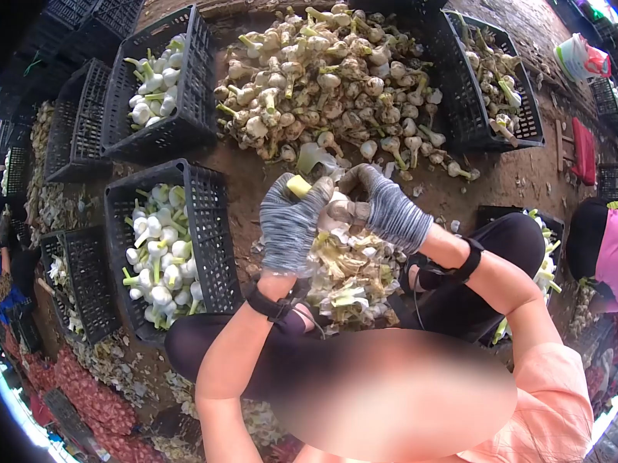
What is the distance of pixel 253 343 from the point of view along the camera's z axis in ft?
0.894

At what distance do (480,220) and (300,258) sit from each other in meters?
0.761

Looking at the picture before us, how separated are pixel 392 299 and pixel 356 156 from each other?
41.4 centimetres

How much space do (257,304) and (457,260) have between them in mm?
248

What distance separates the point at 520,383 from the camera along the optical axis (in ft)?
0.451

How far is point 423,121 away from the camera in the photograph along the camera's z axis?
0.653 m

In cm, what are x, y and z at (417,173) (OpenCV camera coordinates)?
(33.3, -18.2, 67.0)

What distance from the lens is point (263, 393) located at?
2.296 ft

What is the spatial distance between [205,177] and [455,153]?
0.768 metres

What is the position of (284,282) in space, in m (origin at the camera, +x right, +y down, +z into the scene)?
(-0.029, 0.059, 0.268)

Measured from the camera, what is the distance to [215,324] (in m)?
0.321

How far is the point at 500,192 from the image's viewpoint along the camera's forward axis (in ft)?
2.268

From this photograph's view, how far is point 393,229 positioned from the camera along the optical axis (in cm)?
25.2

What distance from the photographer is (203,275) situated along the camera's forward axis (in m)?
0.486

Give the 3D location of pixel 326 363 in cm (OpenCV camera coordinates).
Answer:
(5.2, 44.4, 71.3)

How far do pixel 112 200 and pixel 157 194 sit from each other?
143 millimetres

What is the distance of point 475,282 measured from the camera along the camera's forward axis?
25.4 centimetres
